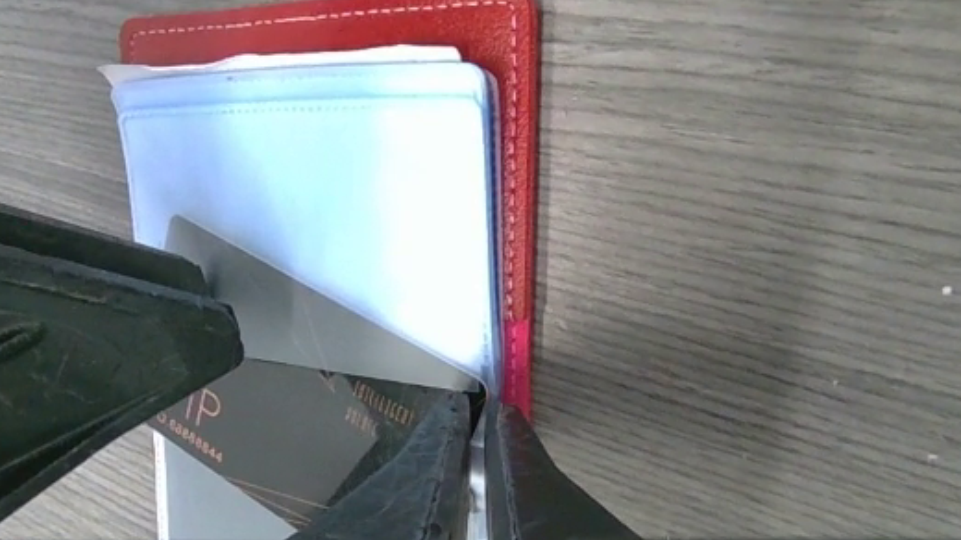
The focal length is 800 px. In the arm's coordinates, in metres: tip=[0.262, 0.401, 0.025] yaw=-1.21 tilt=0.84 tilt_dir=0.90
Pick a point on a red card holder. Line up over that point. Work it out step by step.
Red card holder: pixel (477, 19)
Where the gripper would land: (499, 409)
Offset right in the image ≈ -0.001 m
Offset up in the image ≈ 0.072 m
Image right, in the arm's axes = (cos(yaw), sin(yaw)) = (cos(-1.21), sin(-1.21)) = (0.353, -0.936)
Image up, in the arm's axes = (-sin(yaw), cos(yaw)) = (0.936, 0.353)
Move = offset right × image right + offset up × image up = -0.001 × (0.353, -0.936) + 0.072 × (0.936, 0.353) = (0.067, 0.026) m
Goal = tip + move = (0.262, 0.401) + (0.067, 0.026) = (0.329, 0.427) m
Distance to move = √(0.067² + 0.026²) = 0.072 m
Lined up before the move (within 0.02 m)? 0.072 ≥ 0.02, so no
